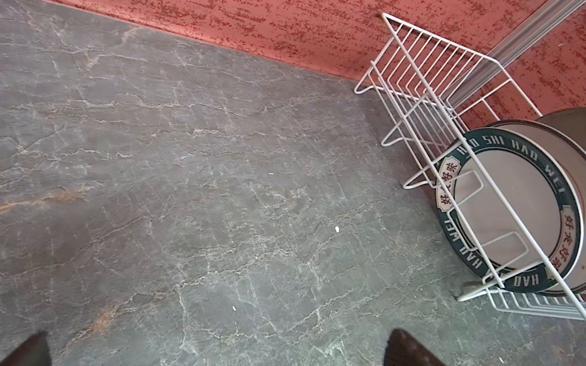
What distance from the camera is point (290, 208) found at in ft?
1.303

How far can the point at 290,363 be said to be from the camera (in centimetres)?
30.3

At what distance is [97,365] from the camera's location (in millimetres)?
214

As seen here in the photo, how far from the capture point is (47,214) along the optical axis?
23.6 cm

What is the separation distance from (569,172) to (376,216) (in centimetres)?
18.8

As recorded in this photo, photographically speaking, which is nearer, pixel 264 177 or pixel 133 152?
pixel 133 152

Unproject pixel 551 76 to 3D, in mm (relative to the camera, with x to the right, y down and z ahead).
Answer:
(472, -194, 755)

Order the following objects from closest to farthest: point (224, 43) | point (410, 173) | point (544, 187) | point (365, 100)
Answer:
point (544, 187) → point (224, 43) → point (410, 173) → point (365, 100)

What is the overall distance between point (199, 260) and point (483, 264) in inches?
15.01

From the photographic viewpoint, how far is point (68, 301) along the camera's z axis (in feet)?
0.719

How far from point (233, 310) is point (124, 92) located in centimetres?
24.2

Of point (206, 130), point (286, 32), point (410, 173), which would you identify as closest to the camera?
point (206, 130)

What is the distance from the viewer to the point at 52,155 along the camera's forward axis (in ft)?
0.851

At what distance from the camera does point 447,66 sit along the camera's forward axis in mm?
756

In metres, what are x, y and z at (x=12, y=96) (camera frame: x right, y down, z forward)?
(-0.258, -0.074, 0.262)

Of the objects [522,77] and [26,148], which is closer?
[26,148]

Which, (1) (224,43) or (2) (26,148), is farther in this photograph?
(1) (224,43)

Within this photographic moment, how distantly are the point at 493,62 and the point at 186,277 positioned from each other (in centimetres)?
77.5

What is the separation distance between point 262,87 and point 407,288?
303 millimetres

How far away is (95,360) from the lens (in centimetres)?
21.5

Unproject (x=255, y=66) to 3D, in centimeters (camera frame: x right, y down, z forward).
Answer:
(-6.1, -16.9, 51.3)

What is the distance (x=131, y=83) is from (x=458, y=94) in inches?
29.17

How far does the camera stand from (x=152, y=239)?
279mm
